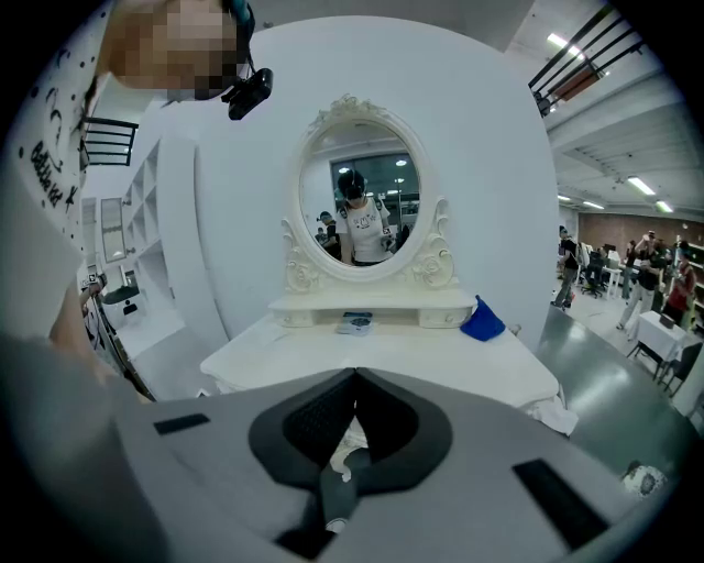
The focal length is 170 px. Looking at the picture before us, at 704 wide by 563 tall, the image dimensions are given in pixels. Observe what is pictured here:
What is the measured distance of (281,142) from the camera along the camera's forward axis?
21.62 inches

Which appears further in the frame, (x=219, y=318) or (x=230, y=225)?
(x=219, y=318)

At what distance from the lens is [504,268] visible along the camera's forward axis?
514 millimetres

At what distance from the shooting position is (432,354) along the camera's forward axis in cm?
39.8

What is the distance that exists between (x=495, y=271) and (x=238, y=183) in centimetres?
120.8

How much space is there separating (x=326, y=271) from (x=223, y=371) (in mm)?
489

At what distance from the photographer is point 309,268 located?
0.65 metres

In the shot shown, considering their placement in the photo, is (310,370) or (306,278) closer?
(310,370)

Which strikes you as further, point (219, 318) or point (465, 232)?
point (219, 318)

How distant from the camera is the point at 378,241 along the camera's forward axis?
1.979ft

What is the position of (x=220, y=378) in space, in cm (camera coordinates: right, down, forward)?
(-38.4, 26.9, 36.4)

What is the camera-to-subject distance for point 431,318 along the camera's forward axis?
497 mm

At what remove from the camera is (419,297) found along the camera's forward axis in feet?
1.77

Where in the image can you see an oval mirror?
[356, 192]

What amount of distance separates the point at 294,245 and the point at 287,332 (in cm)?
34.2

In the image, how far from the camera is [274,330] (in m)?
0.60

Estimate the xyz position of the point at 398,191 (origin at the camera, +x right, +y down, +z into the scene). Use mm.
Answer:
(160, -334, 537)

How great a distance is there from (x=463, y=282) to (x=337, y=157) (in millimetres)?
668
